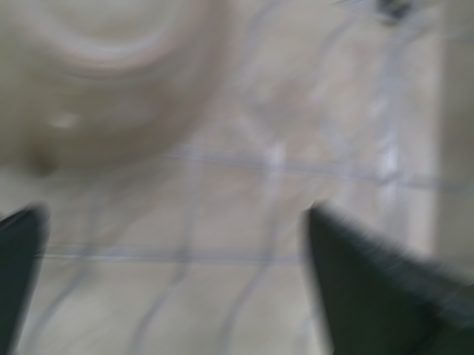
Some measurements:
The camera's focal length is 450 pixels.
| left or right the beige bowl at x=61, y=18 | left |
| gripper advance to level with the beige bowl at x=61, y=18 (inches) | 0.5 |
